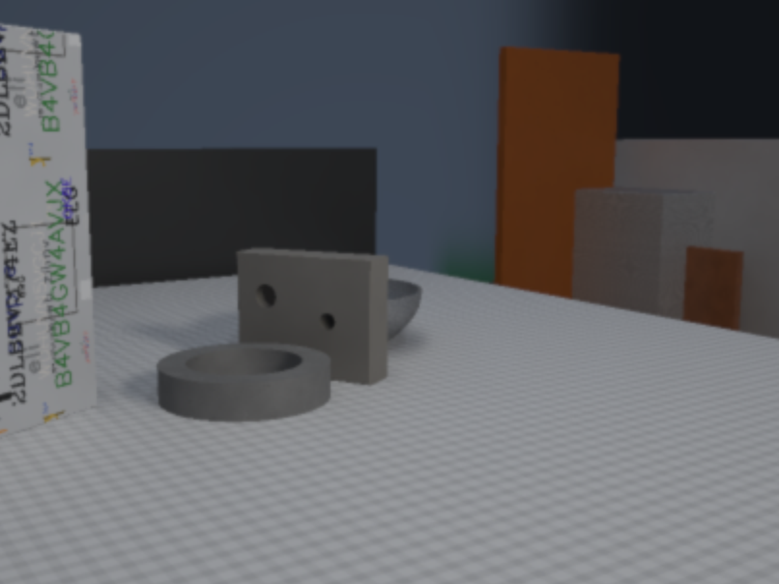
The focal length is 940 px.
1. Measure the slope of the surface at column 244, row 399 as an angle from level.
90 deg
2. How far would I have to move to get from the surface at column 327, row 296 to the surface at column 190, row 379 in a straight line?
13 cm
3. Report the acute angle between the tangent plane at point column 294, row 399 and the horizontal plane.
90 deg
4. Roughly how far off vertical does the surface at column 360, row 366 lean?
0 deg
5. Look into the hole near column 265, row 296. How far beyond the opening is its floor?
1 cm
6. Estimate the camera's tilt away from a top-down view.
81 deg
